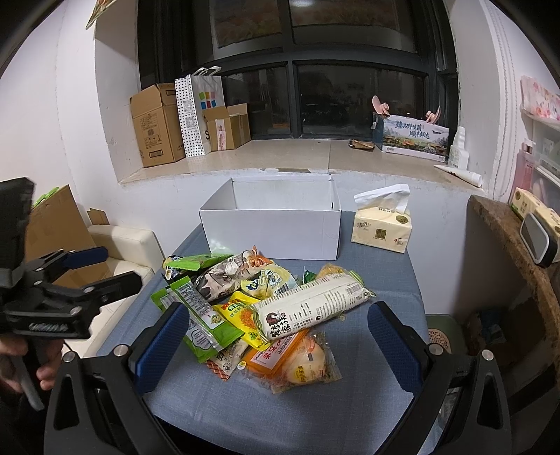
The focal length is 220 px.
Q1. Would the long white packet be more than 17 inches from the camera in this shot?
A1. Nope.

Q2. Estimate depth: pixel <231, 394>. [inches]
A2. 9.4 inches.

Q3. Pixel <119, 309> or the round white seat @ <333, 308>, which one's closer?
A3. This image doesn't seem to have a round white seat in it.

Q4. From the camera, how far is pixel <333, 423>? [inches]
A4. 7.7 inches.

